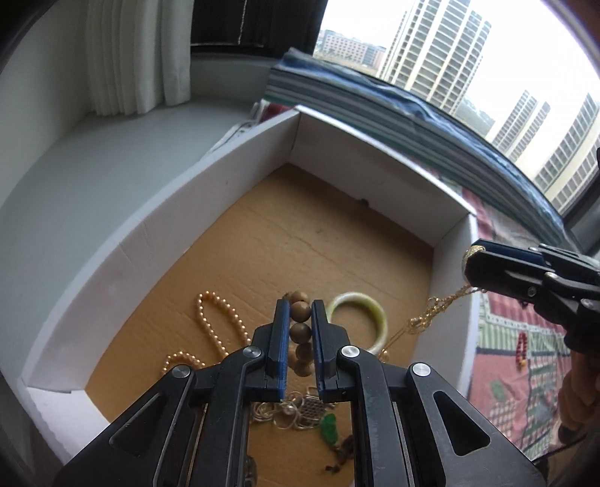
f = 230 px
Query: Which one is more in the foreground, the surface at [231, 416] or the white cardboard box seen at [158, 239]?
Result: The surface at [231, 416]
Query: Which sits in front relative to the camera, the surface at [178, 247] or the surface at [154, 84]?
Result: The surface at [178, 247]
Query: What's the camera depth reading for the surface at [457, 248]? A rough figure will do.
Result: Around 264 millimetres
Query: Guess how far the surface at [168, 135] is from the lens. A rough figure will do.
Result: Around 386 millimetres
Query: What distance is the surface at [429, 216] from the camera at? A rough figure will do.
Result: Around 312 millimetres
